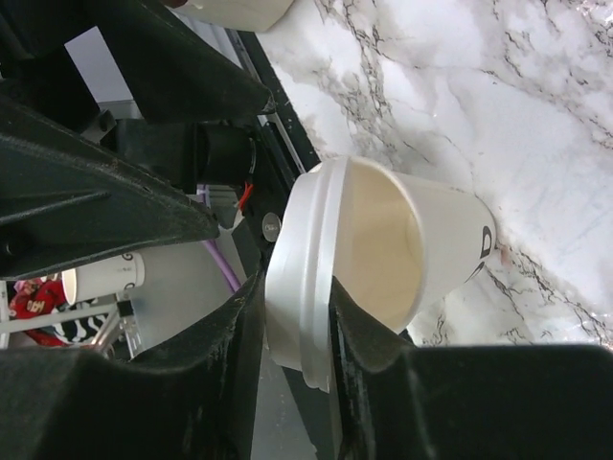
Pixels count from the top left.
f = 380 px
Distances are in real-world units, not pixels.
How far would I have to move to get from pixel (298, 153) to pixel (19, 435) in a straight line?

Around 346 millimeters.

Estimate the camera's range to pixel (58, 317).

Around 1739 millimeters.

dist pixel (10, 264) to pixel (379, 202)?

Around 148 millimeters.

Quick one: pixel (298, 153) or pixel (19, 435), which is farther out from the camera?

Pixel (298, 153).

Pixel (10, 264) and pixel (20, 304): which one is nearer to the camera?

Pixel (10, 264).

